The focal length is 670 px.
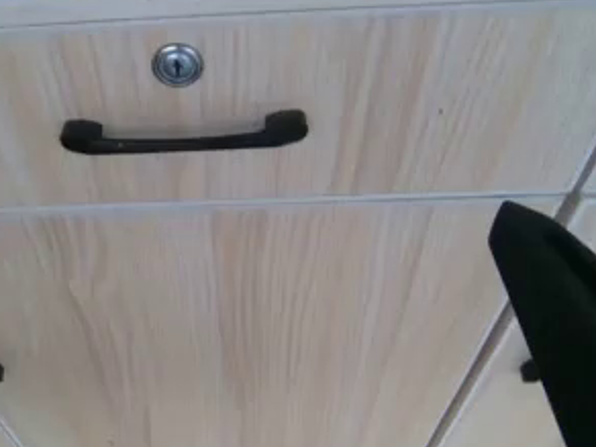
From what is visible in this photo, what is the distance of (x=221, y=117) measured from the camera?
350mm

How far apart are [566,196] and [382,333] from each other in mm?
194

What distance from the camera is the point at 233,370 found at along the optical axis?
0.606 m

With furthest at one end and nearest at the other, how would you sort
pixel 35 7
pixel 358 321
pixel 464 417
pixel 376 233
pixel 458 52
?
pixel 464 417
pixel 358 321
pixel 376 233
pixel 458 52
pixel 35 7

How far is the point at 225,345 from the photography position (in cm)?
56.6

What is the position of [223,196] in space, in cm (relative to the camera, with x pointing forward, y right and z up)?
(40.2, -4.6, 1.6)

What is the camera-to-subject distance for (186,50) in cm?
31.1

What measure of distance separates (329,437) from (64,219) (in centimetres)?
47.1

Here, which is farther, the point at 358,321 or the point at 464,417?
the point at 464,417

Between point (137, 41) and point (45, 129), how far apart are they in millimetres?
77

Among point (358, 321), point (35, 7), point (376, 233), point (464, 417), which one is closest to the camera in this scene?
point (35, 7)

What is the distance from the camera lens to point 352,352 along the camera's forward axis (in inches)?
23.56

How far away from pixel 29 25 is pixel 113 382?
1.339 ft

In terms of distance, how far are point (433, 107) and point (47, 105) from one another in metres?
0.199

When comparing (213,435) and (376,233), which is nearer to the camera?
(376,233)

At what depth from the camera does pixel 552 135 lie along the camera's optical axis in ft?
1.294

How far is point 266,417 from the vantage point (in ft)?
2.302

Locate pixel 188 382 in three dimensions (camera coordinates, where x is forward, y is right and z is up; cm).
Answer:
(62.0, -10.4, -15.1)

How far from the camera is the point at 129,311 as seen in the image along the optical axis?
1.651ft

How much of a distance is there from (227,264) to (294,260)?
47 mm

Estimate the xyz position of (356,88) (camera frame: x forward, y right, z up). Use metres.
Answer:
(0.346, 0.028, 0.067)

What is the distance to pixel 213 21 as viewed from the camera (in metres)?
0.301
